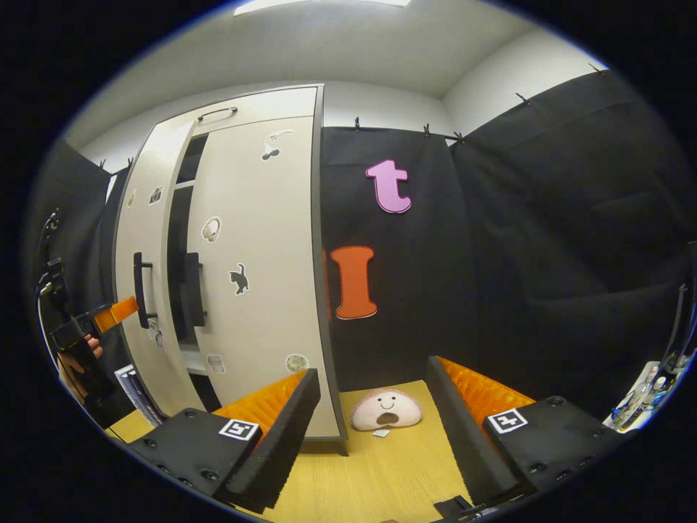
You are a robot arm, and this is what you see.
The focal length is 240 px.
Input: Let me know the depth of the plush toy @ (387, 410).
1: 61.6 cm
2: 34.4 cm
Output: 1: 61.6 cm
Input: Which lies at the greater depth: the point at (425, 300) or the point at (233, 254)?
1: the point at (233, 254)
2: the point at (425, 300)
Output: 2: the point at (425, 300)
Input: How far away from the viewer does the point at (271, 315) sit?
1: 128.4 cm
2: 39.4 cm
3: 71.1 cm
Output: 2: 39.4 cm
Input: Estimate depth: the point at (385, 123).
1: 24.5 cm
2: 125.5 cm
3: 72.8 cm
4: 42.2 cm
Output: 2: 125.5 cm
Input: Say the depth of the point at (315, 289).
1: 11.8 cm
2: 40.4 cm
3: 21.9 cm
Output: 2: 40.4 cm
Input: Give the 3D distance separating the point at (271, 315) and the point at (233, 254).
1: 3.9 cm
2: 14.6 cm
3: 7.5 cm
Output: 2: 14.6 cm
Input: Which would the camera see as farther away: the point at (225, 376) or the point at (386, 222)?
1: the point at (386, 222)
2: the point at (225, 376)
Output: 1: the point at (386, 222)
